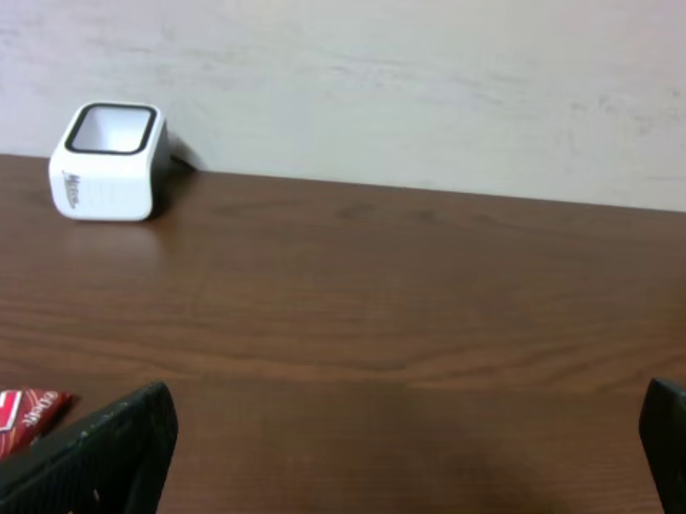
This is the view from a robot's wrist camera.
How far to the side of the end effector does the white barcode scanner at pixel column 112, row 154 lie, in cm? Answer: Probably 27.0 centimetres left.
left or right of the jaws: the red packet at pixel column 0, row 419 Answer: Should be left.
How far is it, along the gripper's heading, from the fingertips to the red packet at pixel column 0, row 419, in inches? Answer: 4.3 inches ahead.
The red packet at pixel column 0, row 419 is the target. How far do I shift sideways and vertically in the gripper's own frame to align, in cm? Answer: Move 21.1 centimetres left and 10.8 centimetres down.
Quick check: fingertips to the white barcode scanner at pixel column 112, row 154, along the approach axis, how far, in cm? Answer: About 35.1 centimetres along the axis.
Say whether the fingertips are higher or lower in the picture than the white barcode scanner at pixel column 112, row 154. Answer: The fingertips are lower in the picture.
